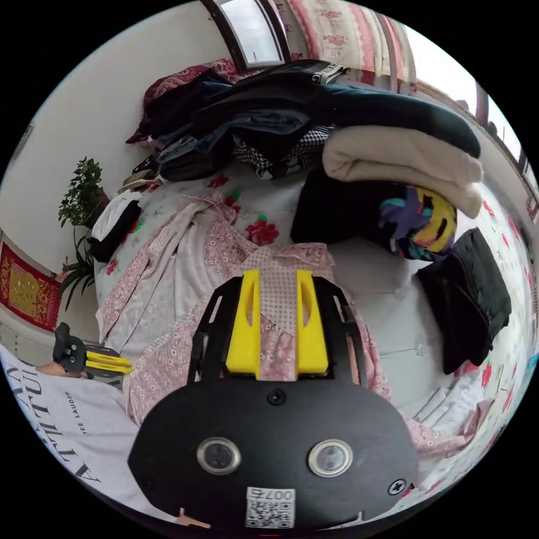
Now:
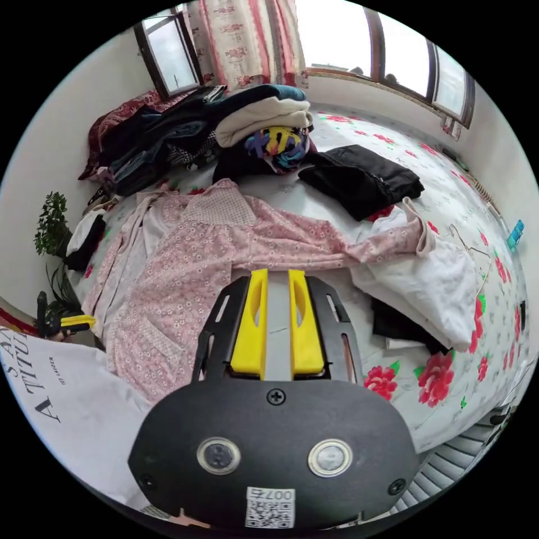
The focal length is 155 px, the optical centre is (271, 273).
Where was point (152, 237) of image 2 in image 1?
[186, 285]
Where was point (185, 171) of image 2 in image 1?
[252, 175]
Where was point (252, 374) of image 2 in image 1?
on the gripper
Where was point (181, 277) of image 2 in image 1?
hidden
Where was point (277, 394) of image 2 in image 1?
on the gripper
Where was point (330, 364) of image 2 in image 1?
on the gripper
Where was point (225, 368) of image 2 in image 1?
on the gripper
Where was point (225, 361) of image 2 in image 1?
on the gripper
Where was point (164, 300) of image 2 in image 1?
hidden
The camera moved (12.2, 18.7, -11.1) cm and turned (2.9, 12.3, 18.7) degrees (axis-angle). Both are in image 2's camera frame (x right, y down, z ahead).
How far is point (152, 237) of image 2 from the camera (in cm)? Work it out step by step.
Match in image 1: (186, 285)
Lens distortion: too large to triangulate
Depth by eye ≈ 33.9 cm
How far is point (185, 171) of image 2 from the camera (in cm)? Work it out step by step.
Match in image 1: (252, 175)
Lens distortion: too large to triangulate
Depth by eye ≈ 47.6 cm
